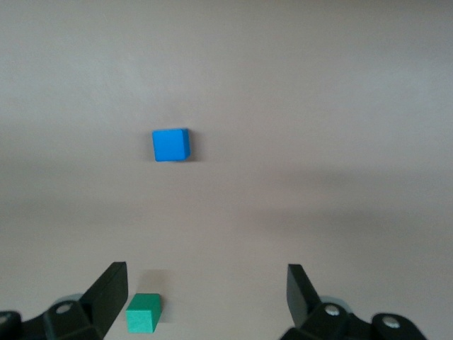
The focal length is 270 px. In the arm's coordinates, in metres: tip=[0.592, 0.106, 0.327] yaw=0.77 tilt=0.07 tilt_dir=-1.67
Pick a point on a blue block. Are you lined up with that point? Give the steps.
Blue block: pixel (172, 144)
Going straight down, the gripper lands at: (229, 174)
Gap right in the image ≈ -0.092 m
Gap up in the image ≈ 0.057 m
Image right, in the arm's axes = (cos(yaw), sin(yaw)) = (cos(0.77), sin(0.77)) = (0.718, 0.696)
Image up, in the arm's axes = (-sin(yaw), cos(yaw)) = (-0.696, 0.718)
Move = gap right · image right + gap up · image up = -0.092 · (0.718, 0.696) + 0.057 · (-0.696, 0.718) = (-0.106, -0.023) m
New position = tip + move = (0.592, 0.106) + (-0.106, -0.023) = (0.486, 0.083) m
Length of the move = √((-0.106)² + (-0.023)²) = 0.108 m
Lined up (within 0.02 m)? 0.108 ≥ 0.02, so no
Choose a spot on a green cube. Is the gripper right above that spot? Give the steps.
Green cube: pixel (144, 311)
Going straight down, the gripper lands at: (229, 174)
Gap right in the image ≈ -0.162 m
Gap up in the image ≈ -0.251 m
Image right, in the arm's axes = (cos(yaw), sin(yaw)) = (cos(0.77), sin(0.77)) = (0.718, 0.696)
Image up, in the arm's axes = (-sin(yaw), cos(yaw)) = (-0.696, 0.718)
Move = gap right · image right + gap up · image up = -0.162 · (0.718, 0.696) + (-0.251) · (-0.696, 0.718) = (0.058, -0.293) m
New position = tip + move = (0.592, 0.106) + (0.058, -0.293) = (0.650, -0.187) m
Length of the move = √(0.058² + (-0.293)²) = 0.299 m
Lined up (within 0.02 m)? 0.299 ≥ 0.02, so no
